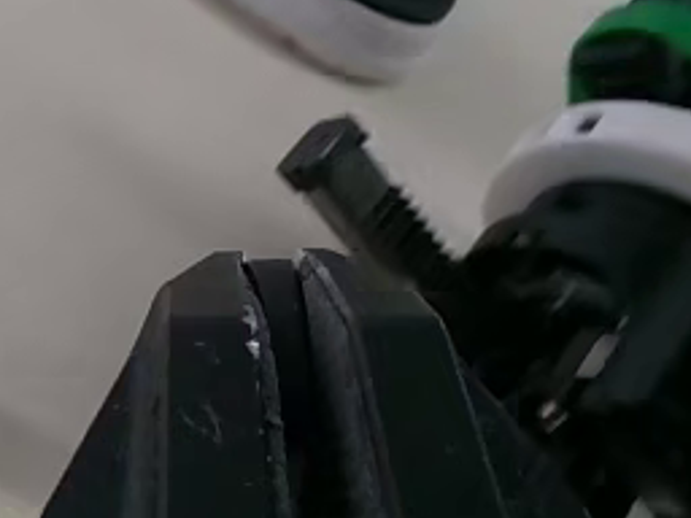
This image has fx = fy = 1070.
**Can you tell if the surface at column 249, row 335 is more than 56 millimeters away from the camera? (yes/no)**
yes

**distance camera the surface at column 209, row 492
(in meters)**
0.064 meters

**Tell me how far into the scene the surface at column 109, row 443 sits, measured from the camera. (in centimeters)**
6.9 centimeters

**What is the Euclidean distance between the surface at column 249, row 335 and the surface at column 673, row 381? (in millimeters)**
101 millimeters

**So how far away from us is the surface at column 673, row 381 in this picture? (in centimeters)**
16.2 centimeters

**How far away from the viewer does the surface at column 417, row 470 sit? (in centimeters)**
6.7 centimeters

